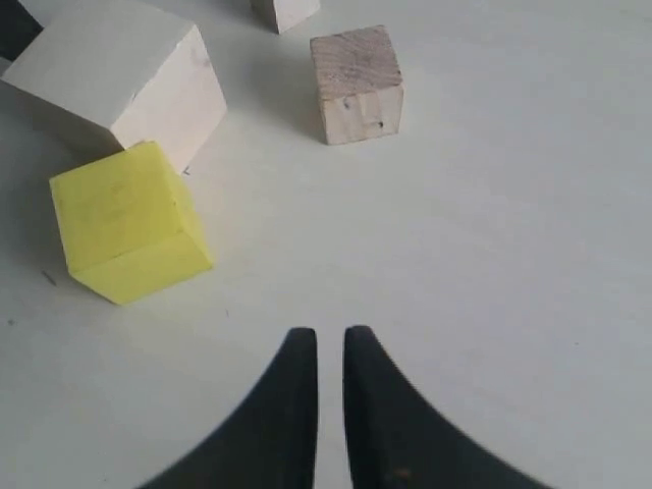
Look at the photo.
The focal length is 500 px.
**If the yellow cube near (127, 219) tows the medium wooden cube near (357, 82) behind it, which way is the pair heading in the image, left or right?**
left

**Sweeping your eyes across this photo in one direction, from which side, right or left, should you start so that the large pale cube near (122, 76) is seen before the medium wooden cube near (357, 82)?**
left

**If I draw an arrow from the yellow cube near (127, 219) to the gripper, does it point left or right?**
right

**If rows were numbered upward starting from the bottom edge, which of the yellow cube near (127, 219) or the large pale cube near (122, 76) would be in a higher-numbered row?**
the large pale cube

